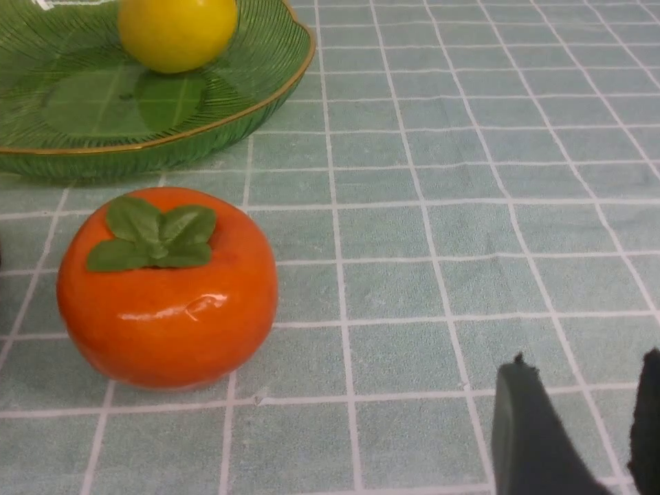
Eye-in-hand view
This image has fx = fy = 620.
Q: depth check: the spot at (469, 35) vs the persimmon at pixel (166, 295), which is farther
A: the spot at (469, 35)
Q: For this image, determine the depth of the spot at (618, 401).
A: around 256 mm
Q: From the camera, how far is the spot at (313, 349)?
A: around 272 mm
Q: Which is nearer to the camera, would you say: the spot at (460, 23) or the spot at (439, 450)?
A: the spot at (439, 450)
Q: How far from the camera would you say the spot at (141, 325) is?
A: around 213 mm
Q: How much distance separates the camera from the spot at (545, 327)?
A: around 284 mm
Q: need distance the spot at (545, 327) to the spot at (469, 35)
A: around 296 mm
